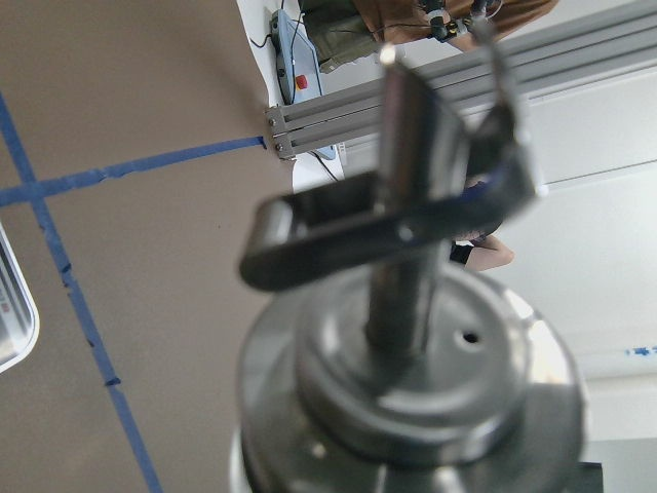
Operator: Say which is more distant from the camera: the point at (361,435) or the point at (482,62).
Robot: point at (482,62)
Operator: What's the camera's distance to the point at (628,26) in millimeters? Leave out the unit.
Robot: 479
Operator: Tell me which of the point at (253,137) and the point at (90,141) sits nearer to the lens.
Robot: point at (90,141)
